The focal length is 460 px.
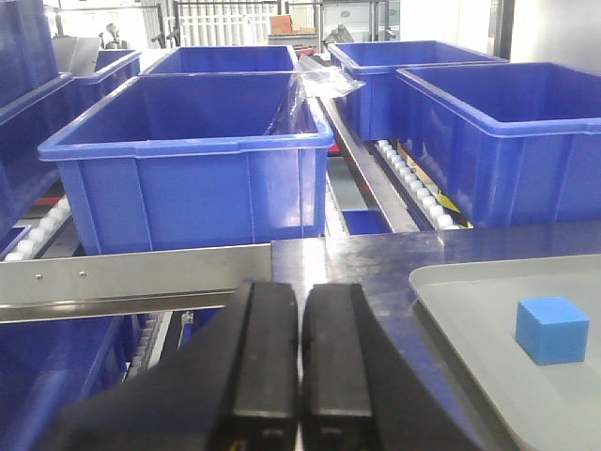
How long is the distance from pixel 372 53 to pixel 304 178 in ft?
3.062

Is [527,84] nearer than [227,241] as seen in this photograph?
No

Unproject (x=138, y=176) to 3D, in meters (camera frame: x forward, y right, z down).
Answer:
(0.566, -0.184, -0.035)

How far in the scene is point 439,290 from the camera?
17.68 inches

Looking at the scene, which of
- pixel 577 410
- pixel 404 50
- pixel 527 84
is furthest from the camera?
pixel 404 50

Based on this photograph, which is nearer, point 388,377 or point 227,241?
point 388,377

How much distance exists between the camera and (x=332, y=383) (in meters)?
0.078

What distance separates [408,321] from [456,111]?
0.375 m

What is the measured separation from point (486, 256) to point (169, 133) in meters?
0.692

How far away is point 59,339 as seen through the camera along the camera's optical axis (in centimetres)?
107.9

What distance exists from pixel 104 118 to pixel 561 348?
675 millimetres

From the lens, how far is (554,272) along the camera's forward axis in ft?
1.537

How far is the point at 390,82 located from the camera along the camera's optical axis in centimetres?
100.8

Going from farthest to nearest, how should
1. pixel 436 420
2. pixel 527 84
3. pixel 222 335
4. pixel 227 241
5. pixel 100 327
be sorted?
pixel 100 327 > pixel 527 84 > pixel 227 241 > pixel 222 335 > pixel 436 420

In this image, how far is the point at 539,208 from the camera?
2.057 feet

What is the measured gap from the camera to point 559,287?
44.4 centimetres

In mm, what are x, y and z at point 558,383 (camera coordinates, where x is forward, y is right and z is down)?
(321, 183, 123)

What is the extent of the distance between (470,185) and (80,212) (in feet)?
1.725

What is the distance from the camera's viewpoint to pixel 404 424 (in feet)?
0.225

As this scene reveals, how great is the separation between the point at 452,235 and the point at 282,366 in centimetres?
53.9

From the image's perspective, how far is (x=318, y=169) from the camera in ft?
1.940

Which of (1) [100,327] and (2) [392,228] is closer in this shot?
(2) [392,228]

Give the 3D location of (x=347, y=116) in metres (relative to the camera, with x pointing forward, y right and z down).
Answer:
(1.159, 0.143, -0.221)
